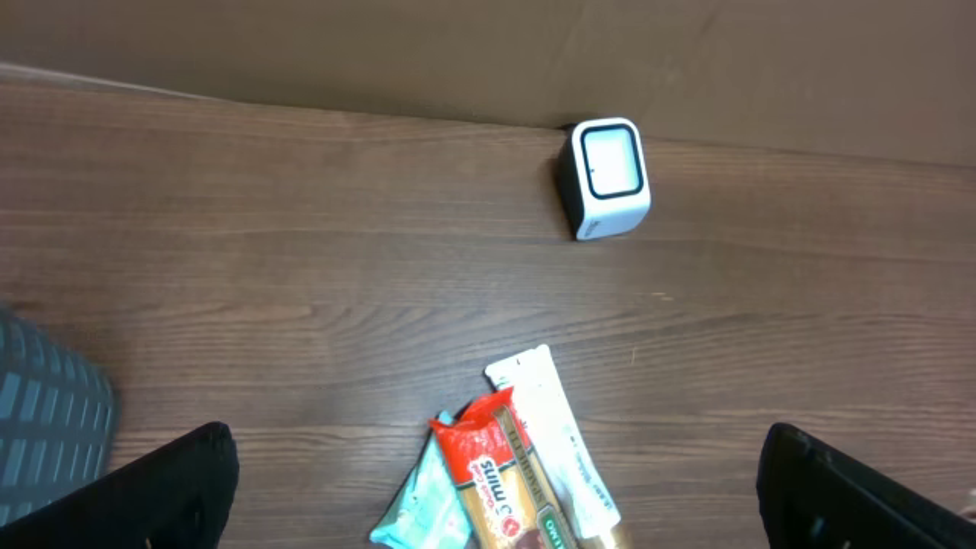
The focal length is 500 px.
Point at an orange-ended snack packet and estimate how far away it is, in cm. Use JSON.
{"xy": [504, 487], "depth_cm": 45.4}
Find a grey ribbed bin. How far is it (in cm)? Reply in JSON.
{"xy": [55, 389], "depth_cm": 35.3}
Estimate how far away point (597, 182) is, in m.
0.569
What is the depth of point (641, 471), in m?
0.534
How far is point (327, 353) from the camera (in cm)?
51.2
